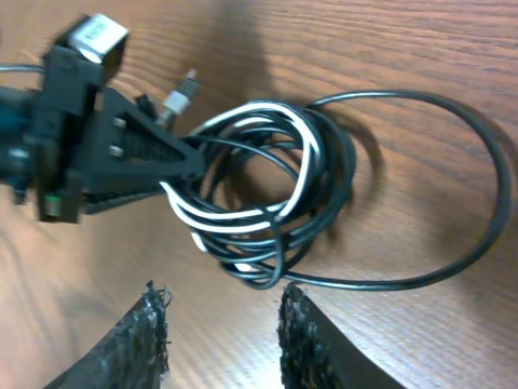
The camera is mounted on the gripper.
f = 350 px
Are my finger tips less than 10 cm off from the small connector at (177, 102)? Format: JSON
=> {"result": false}
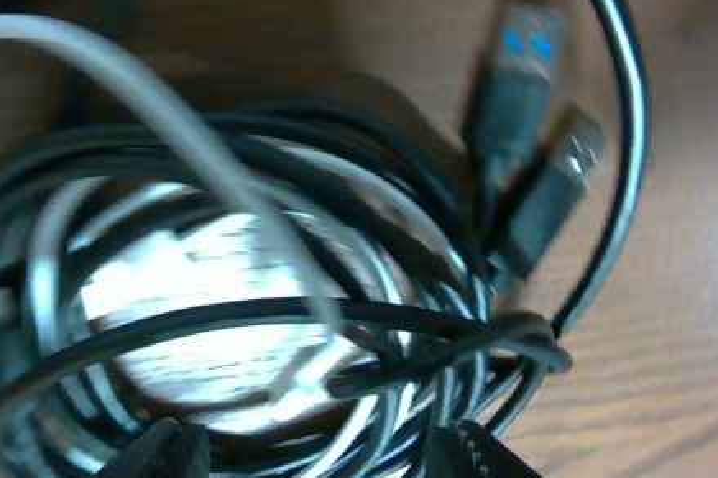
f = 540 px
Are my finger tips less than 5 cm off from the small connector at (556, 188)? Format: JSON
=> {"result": false}
